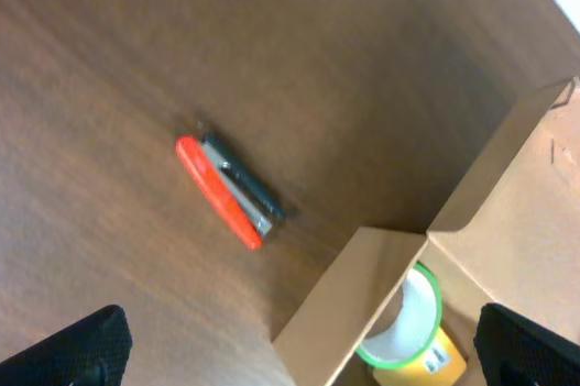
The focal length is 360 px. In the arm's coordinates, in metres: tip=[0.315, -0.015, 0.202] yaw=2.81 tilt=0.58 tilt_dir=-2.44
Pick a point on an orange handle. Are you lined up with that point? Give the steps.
Orange handle: pixel (190, 153)
Going straight down, the gripper lands at: (224, 243)
Gap right in the picture ≈ -0.030 m
Gap up in the picture ≈ 0.071 m
Picture right, in the arm's axes = (cos(yaw), sin(yaw)) = (cos(2.81), sin(2.81)) = (-0.946, 0.326)
Picture up, in the arm's axes = (-sin(yaw), cos(yaw)) = (-0.326, -0.946)
Move = gap right × picture right + gap up × picture up = -0.030 × (-0.946, 0.326) + 0.071 × (-0.326, -0.946) = (0.005, -0.077) m
Goal = tip + move = (0.315, -0.015) + (0.005, -0.077) = (0.320, -0.092) m
Length of the move = √(0.005² + (-0.077)²) = 0.077 m
Lined up (within 0.02 m)? 0.077 ≥ 0.02, so no
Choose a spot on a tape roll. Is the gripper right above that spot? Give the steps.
Tape roll: pixel (389, 350)
Going straight down, the gripper lands at: (224, 243)
Gap right in the picture ≈ 0.138 m
Gap up in the picture ≈ -0.092 m
Picture right, in the arm's axes = (cos(yaw), sin(yaw)) = (cos(2.81), sin(2.81)) = (-0.946, 0.326)
Picture up, in the arm's axes = (-sin(yaw), cos(yaw)) = (-0.326, -0.946)
Move = gap right × picture right + gap up × picture up = 0.138 × (-0.946, 0.326) + (-0.092) × (-0.326, -0.946) = (-0.101, 0.132) m
Goal = tip + move = (0.315, -0.015) + (-0.101, 0.132) = (0.214, 0.117) m
Length of the move = √((-0.101)² + 0.132²) = 0.166 m
Lined up (within 0.02 m)? 0.166 ≥ 0.02, so no
